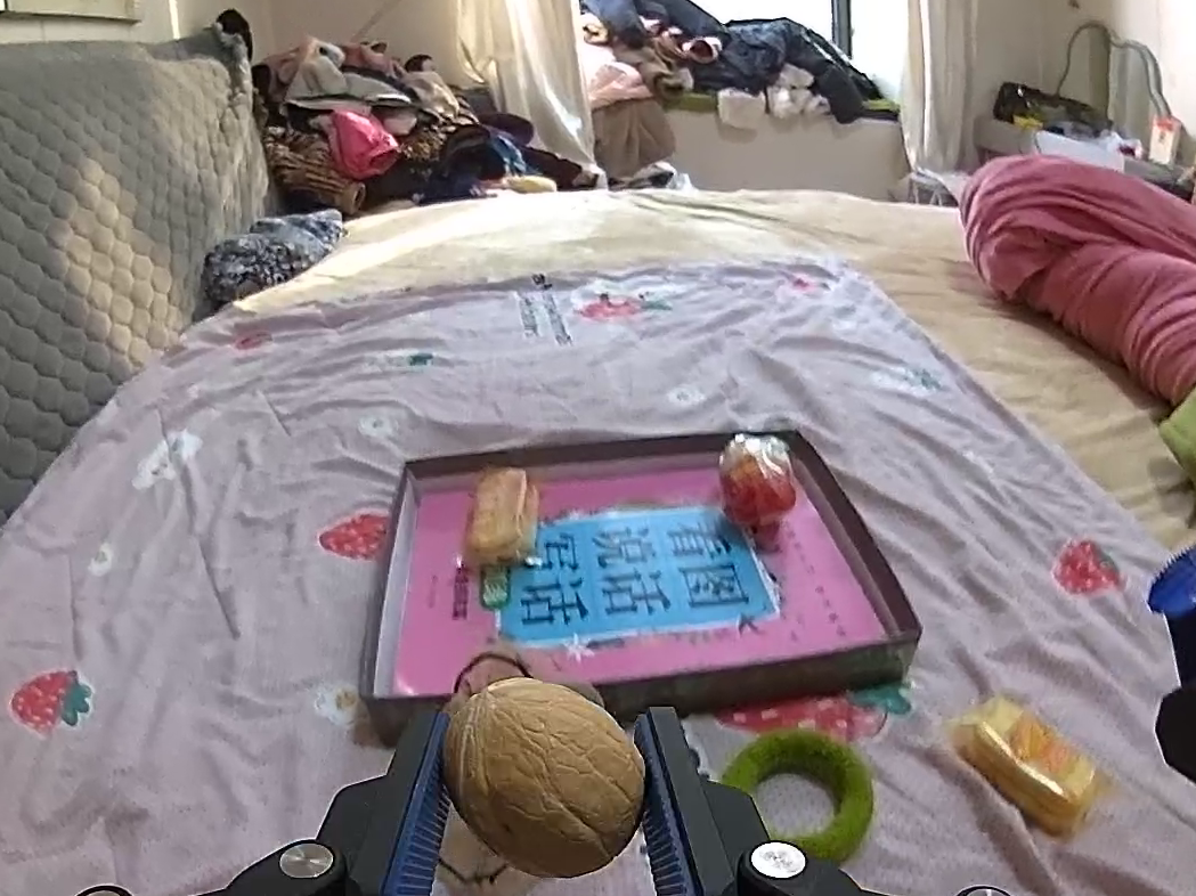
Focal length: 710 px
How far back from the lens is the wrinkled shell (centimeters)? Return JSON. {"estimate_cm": 9.8}
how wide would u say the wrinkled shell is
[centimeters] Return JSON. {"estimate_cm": 3.3}
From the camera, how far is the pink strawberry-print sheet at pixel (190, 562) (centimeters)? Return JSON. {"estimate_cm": 48.5}
